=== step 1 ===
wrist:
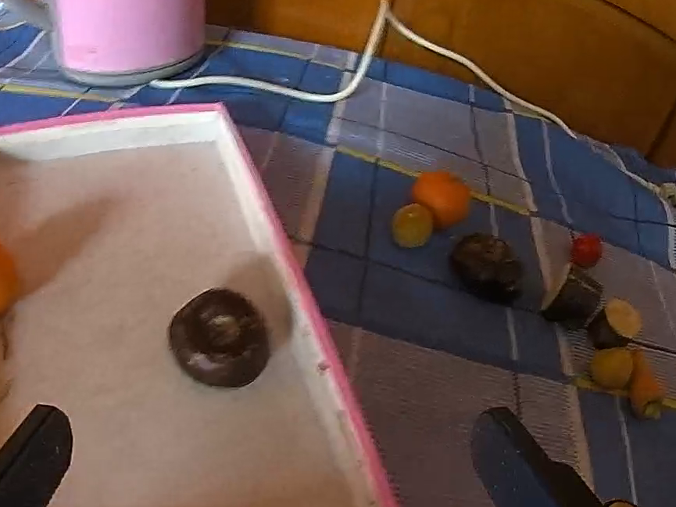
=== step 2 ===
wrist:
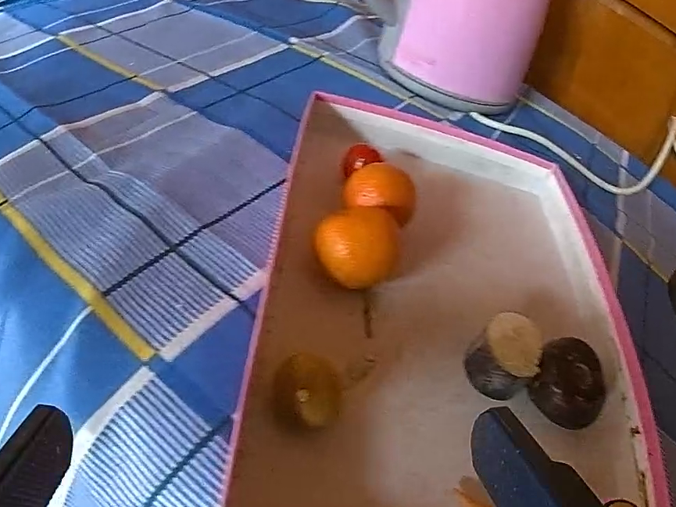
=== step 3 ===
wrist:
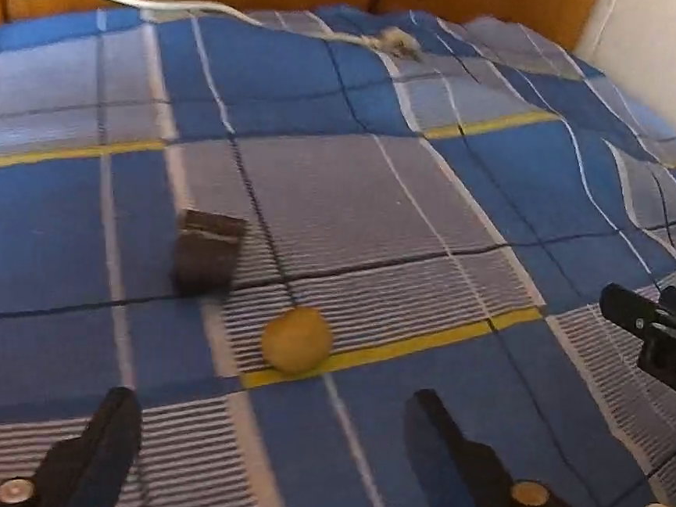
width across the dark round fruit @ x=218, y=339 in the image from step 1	1.6 in
